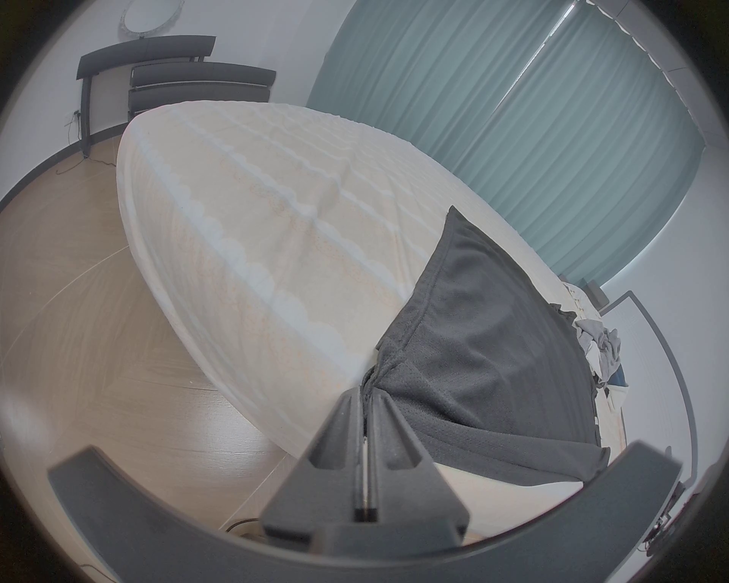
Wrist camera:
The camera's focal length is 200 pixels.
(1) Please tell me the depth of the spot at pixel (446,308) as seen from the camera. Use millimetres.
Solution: about 161 millimetres
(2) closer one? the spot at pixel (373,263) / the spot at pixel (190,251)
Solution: the spot at pixel (190,251)
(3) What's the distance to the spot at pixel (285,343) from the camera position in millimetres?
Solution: about 105 millimetres
